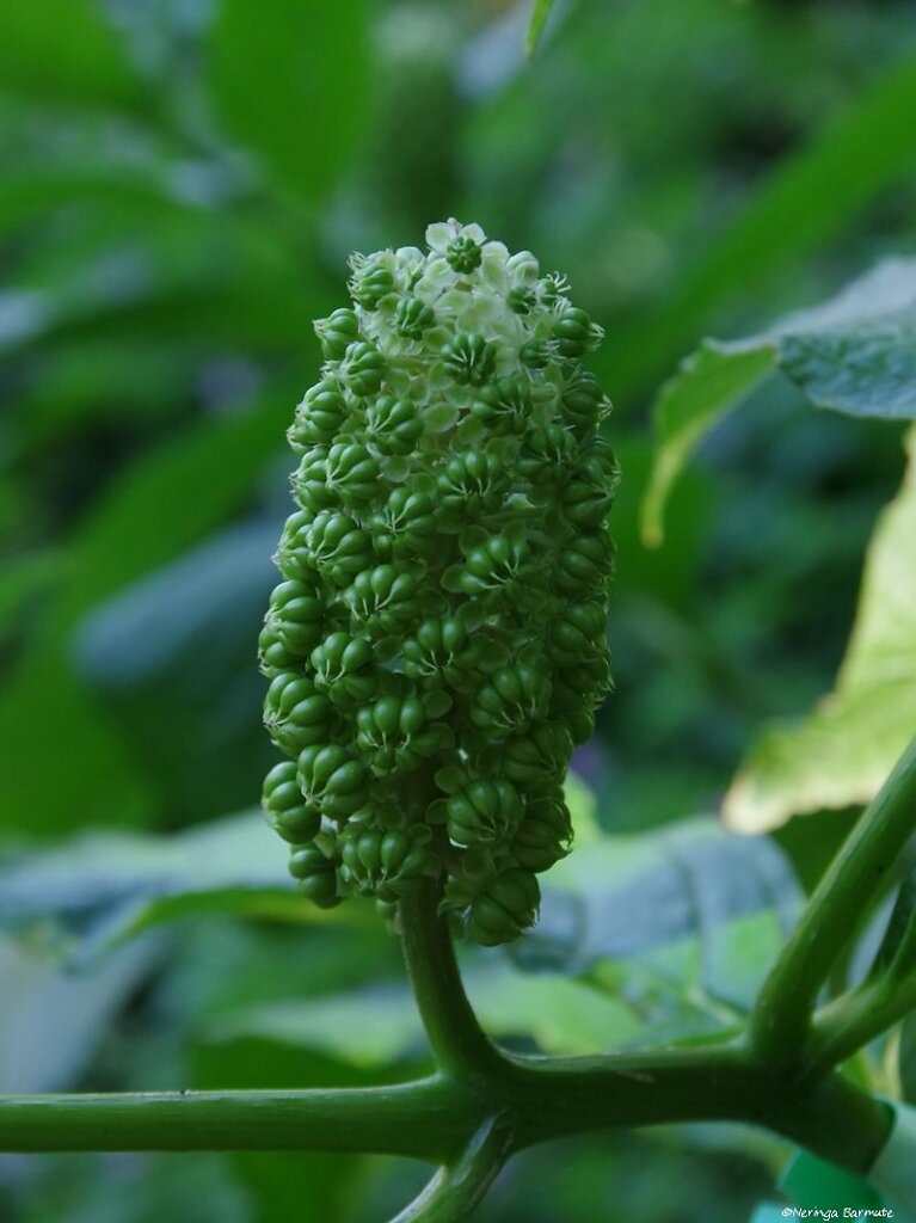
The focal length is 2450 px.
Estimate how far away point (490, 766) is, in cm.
32.9
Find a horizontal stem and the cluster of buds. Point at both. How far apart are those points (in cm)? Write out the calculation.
Horizontal stem: pixel (700, 1101), depth ≈ 34.0 cm
Cluster of buds: pixel (442, 588), depth ≈ 32.9 cm
Gap in the image plane ≈ 8.0 cm
Depth gap = 34.0 - 32.9 = 1.1 cm
Total distance = √(gap in the image plane² + depth gap²) = √(8.0² + 1.1²) = 8.1 cm
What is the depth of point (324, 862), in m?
0.342
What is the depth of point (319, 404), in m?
0.332
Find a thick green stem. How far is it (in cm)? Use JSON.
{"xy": [444, 991], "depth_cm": 33.0}
